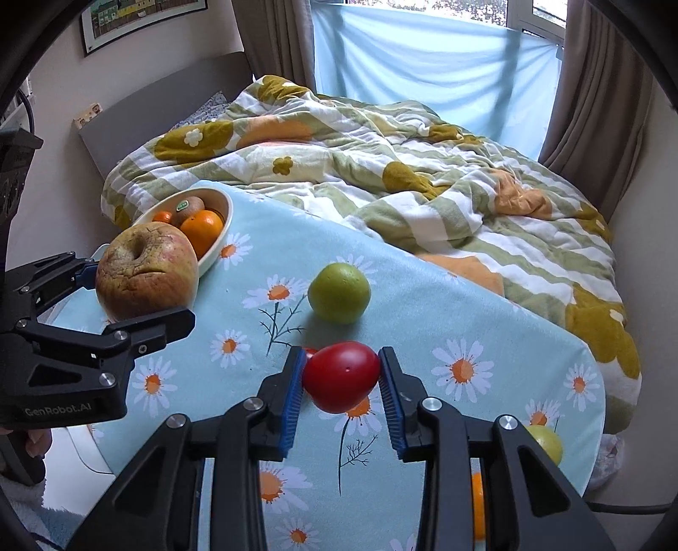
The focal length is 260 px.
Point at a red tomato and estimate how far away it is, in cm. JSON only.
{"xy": [342, 371], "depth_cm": 10.4}
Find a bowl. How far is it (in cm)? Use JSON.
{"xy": [215, 199], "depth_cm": 32.5}
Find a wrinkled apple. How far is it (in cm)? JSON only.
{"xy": [147, 272], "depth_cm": 10.6}
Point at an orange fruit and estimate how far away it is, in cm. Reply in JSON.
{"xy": [203, 226], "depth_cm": 25.7}
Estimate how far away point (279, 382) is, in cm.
9.2
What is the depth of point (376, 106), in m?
0.969
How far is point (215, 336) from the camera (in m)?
0.236
